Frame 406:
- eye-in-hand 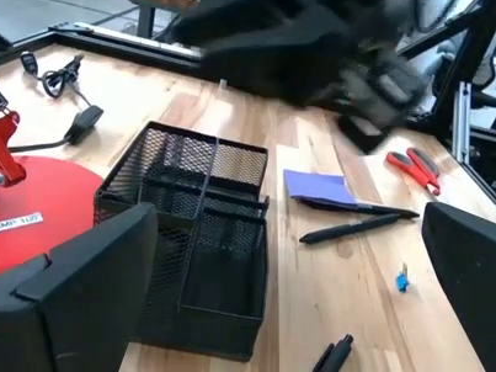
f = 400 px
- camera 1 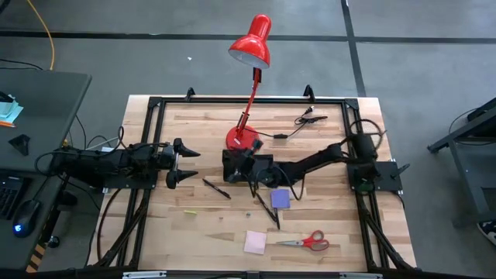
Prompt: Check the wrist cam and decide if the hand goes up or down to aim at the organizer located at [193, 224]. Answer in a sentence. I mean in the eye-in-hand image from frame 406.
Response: Go down to aim at the organizer located at [193, 224].

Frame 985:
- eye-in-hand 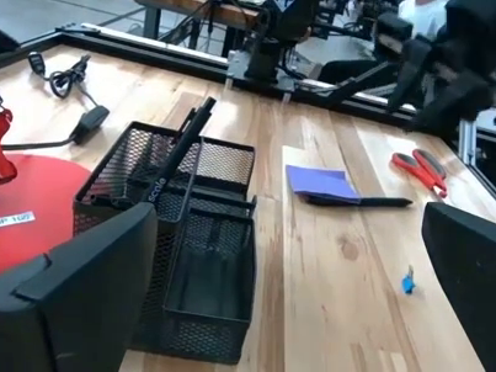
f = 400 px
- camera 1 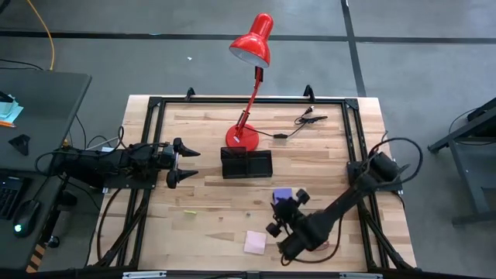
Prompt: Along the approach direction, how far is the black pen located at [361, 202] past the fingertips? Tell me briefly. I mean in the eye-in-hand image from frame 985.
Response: 31.7 cm more.

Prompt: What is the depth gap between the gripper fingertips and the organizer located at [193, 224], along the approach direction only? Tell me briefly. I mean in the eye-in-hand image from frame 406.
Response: 10.1 cm or so.

